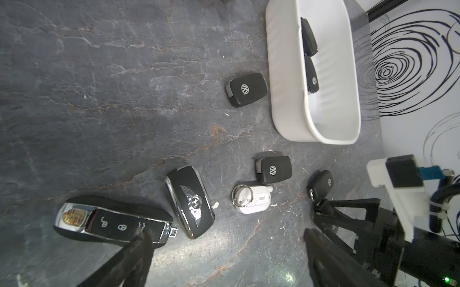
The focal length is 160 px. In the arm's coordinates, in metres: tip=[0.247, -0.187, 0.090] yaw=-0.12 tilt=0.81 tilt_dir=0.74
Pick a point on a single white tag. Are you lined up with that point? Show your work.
Single white tag: pixel (251, 200)
Where the gripper would land, going straight down: (188, 210)
Gap right in the image ~ 0.077 m
Gap up in the image ~ 0.000 m
Image right, in the arm's axes = (cos(yaw), sin(yaw)) = (cos(-0.12), sin(-0.12)) = (0.993, -0.120)
Image up, in the arm's axes = (-sin(yaw), cos(yaw)) = (0.120, 0.993)
Move = gap right * image right + gap up * image up = 0.077 * (0.993, -0.120) + 0.000 * (0.120, 0.993) = (0.076, -0.009) m
Goal = tip + move = (0.247, -0.187) + (0.076, -0.009) = (0.323, -0.196) m
Distance to move = sqrt(0.076**2 + (-0.009)**2) = 0.077 m
Lined up (within 0.02 m)? 0.077 >= 0.02, so no
